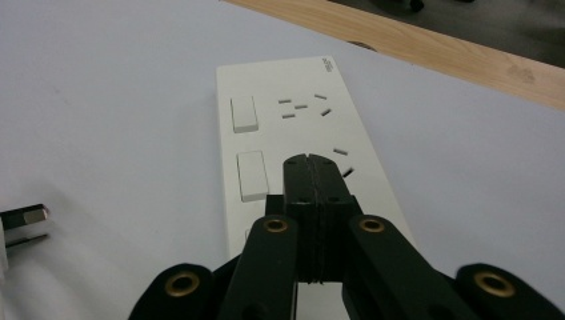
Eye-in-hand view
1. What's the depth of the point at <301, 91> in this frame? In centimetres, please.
18.6 centimetres
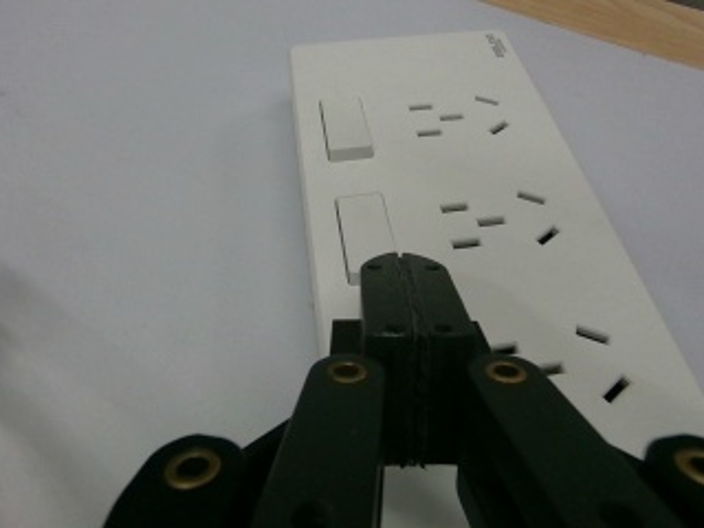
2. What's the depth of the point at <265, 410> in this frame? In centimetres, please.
13.0 centimetres
